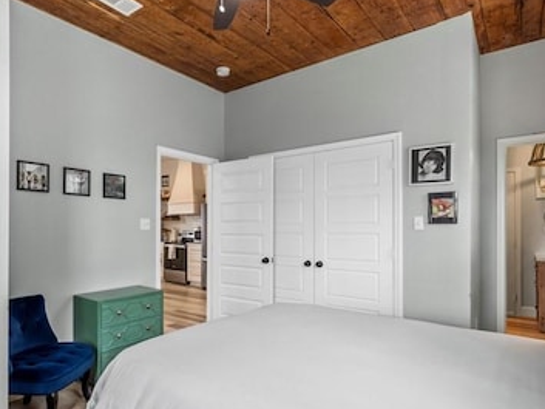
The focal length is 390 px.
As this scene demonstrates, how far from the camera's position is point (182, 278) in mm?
7803

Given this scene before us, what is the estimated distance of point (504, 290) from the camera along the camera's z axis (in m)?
3.71

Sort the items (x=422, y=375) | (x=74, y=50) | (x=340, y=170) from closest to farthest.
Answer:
(x=422, y=375) → (x=74, y=50) → (x=340, y=170)

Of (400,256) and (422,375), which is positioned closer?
(422,375)

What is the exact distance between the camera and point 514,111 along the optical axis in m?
3.77

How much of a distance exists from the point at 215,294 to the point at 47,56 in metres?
2.81

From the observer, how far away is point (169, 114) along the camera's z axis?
3908mm

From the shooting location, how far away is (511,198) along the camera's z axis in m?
5.49

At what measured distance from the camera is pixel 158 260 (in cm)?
366

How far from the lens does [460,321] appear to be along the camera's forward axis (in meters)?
3.12

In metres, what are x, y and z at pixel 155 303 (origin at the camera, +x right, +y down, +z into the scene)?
(-1.00, 0.83, 3.13)

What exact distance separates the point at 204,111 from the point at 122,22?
146 cm

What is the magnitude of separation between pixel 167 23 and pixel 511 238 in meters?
4.93

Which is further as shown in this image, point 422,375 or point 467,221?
point 467,221

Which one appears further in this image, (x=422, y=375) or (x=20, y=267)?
(x=20, y=267)

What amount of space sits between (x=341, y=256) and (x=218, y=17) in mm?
2269

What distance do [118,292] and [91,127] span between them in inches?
55.1

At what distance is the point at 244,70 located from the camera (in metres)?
4.03

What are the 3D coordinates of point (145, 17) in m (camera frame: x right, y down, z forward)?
(-0.99, -1.42, 2.97)

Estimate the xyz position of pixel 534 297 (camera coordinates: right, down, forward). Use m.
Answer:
(3.23, 1.18, 5.20)

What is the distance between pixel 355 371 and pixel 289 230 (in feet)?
8.37

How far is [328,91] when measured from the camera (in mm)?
3899

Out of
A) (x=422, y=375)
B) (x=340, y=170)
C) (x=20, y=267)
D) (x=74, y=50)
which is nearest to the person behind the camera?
(x=422, y=375)
